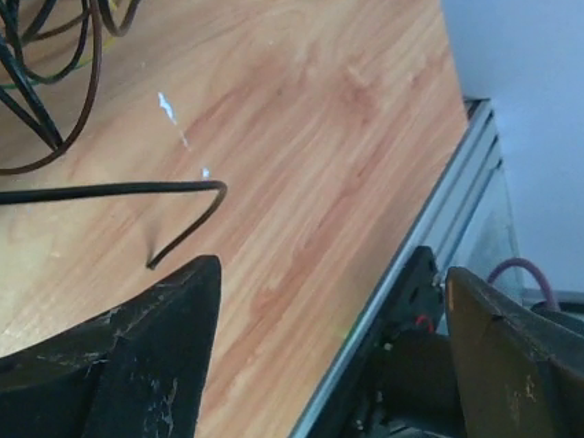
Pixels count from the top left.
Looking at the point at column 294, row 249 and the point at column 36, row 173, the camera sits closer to the point at column 36, row 173.
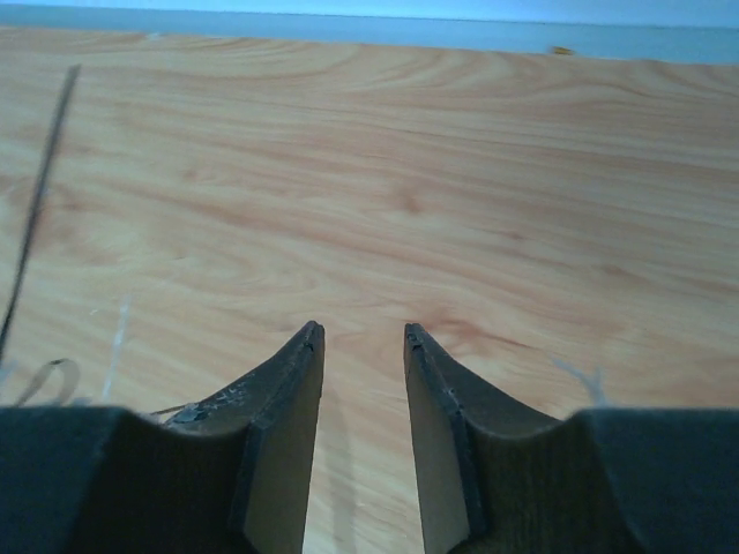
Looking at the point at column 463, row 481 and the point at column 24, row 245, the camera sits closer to the point at column 463, row 481.
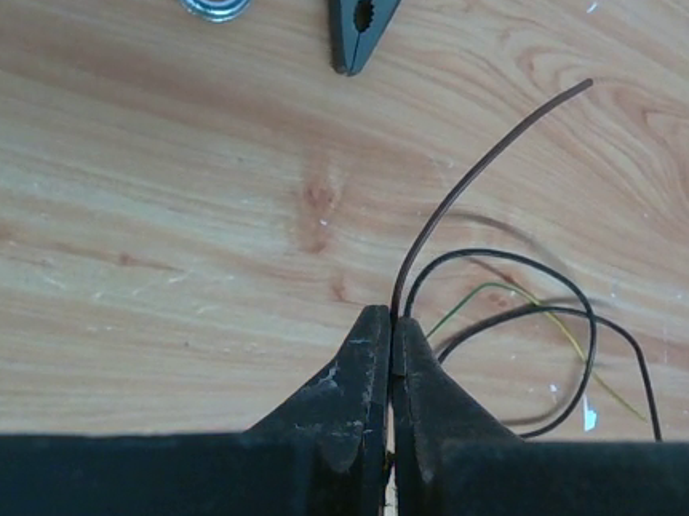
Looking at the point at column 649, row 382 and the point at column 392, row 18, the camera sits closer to the point at column 392, row 18.
